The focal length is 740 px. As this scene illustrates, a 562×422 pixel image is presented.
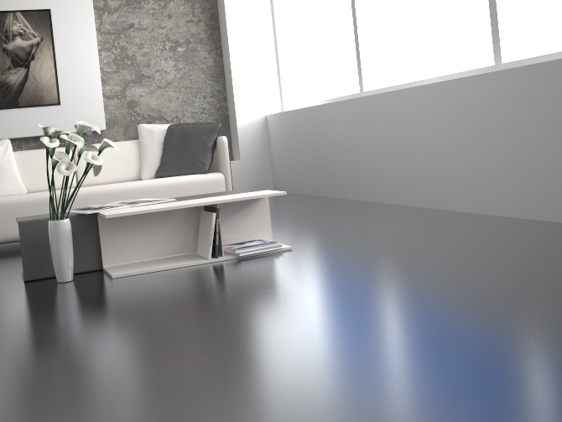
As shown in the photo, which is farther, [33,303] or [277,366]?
[33,303]

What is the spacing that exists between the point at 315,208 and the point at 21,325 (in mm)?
3491

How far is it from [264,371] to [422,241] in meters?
2.04

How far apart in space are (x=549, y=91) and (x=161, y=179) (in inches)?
114

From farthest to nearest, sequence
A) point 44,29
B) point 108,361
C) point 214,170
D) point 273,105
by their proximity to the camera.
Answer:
point 273,105 → point 44,29 → point 214,170 → point 108,361

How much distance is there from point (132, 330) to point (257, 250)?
1.42 metres

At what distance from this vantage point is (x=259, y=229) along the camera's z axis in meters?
4.23

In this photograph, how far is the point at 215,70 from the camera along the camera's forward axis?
331 inches

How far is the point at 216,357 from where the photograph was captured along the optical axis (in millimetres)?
2161

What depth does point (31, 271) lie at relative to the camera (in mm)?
3816

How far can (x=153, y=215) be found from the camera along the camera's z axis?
4.00m

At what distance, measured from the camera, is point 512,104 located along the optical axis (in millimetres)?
4253

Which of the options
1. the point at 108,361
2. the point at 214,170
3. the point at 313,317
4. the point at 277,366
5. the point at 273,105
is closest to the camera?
the point at 277,366

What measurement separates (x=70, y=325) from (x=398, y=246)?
1.74 meters

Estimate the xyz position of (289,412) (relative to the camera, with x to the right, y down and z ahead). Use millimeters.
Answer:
(19, 447, 1693)

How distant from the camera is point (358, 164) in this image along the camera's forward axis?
20.5ft

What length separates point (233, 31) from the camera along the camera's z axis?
815 centimetres

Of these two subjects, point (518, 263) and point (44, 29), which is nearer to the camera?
point (518, 263)

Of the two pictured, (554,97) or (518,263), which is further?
(554,97)

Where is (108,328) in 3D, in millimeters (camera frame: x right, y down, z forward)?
(-610, 413, 2641)

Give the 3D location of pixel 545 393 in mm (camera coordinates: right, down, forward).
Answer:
(576, 394, 1664)

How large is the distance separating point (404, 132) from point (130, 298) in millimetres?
2949

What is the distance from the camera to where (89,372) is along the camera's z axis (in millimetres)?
2134
